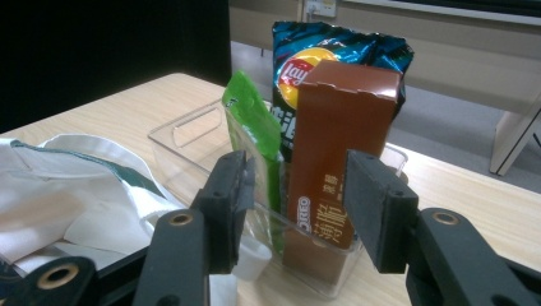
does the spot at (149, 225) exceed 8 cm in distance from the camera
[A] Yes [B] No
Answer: [A] Yes
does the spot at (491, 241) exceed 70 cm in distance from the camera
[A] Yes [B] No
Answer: [B] No
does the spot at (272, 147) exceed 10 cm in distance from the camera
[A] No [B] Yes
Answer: [B] Yes
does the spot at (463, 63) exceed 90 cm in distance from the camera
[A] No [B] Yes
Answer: [B] Yes
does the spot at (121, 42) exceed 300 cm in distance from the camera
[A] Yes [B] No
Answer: [B] No
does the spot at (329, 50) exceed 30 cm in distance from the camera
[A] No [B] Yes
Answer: [A] No
